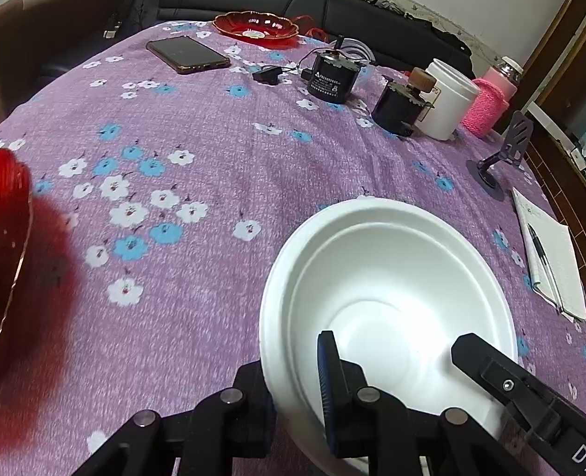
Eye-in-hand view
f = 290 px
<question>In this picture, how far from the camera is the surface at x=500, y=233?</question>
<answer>11.2in</answer>
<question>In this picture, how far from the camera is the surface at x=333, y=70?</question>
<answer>12.0in</answer>
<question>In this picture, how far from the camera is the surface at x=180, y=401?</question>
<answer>4.6in</answer>
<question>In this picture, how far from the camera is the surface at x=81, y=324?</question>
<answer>4.8in</answer>
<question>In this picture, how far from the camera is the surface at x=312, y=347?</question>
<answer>4.7in</answer>
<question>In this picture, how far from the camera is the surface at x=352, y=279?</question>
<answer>5.4in</answer>
